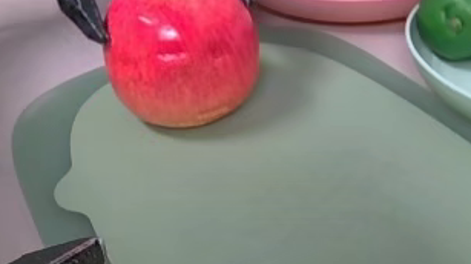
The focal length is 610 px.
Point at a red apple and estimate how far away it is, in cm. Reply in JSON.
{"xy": [183, 51], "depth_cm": 28.1}
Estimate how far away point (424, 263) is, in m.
0.238
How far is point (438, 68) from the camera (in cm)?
34.2
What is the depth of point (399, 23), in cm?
38.8
